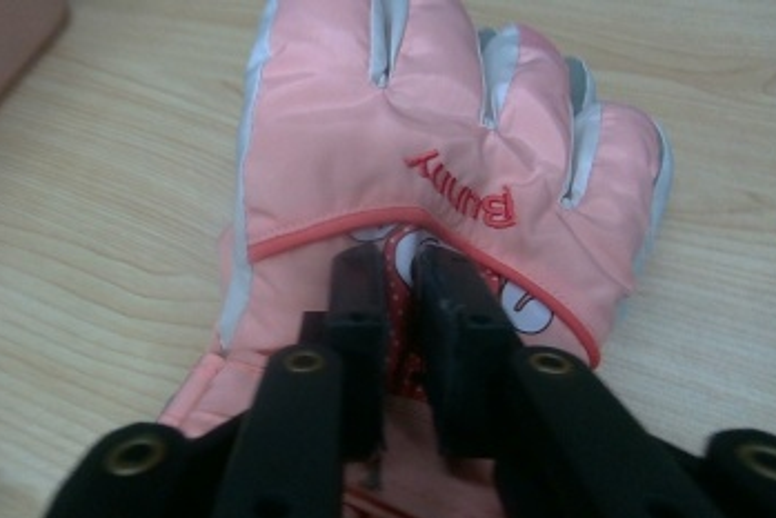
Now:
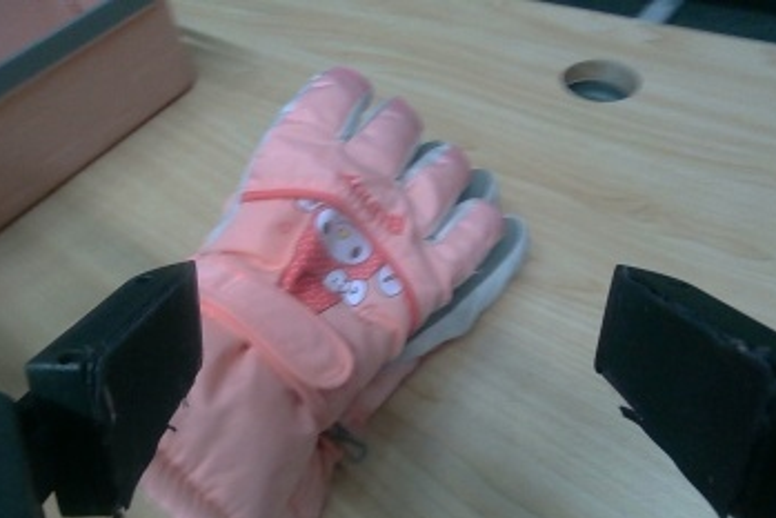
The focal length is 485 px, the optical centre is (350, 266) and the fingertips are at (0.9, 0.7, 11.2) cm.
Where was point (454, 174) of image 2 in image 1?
[557, 72]
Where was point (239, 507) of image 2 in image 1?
out of view
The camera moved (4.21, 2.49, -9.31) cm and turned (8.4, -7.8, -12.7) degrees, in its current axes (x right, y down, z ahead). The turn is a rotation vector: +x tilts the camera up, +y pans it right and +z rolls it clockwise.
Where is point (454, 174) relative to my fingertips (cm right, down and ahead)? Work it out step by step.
In image 1: (557, 72)
Lens distortion: small
With the camera's turn undone = (557, 72) rotated by (-8.4, 7.8, 12.7) degrees = (662, 197)
Shift in x = 662 - 454 = 208 px
Pixels from centre = 662 - 350 = 312 px
Depth = (focal length · move right - pixels from centre · move ahead) / shift = (485 · 4.21 - 312 · (-9.31)) / 208 = (2041.85 - (-2904.72)) / 208 = 4946.57 / 208 = 23.8 cm
Right of the camera = (x - centre x) · depth / focal length = (454 - 350) · 23.8 / 485 = 5.1 cm
Down from the camera = (y - centre y) · depth / focal length = (174 - 266) · 23.8 / 485 = -4.5 cm
Offset = (right, down, depth) - fingertips = (5.1, -4.5, 23.8) - (0.9, 0.7, 11.2) = (4.2, -5.2, 12.6) cm
If I closed now, would that point be between the fingertips? no
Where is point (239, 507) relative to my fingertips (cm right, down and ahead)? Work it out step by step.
In image 1: out of view, so can't triangulate
Depth ≈ 14.5 cm
Right of the camera = (x - centre x) · depth / focal length = (239 - 350) · 14.5 / 485 = -3.3 cm
Down from the camera = (y - centre y) · depth / focal length = (507 - 266) · 14.5 / 485 = 7.2 cm
Offset = (right, down, depth) - fingertips = (-3.3, 7.2, 14.5) - (0.9, 0.7, 11.2) = (-4.2, 6.5, 3.3) cm
If I closed now, would that point be between the fingertips? no
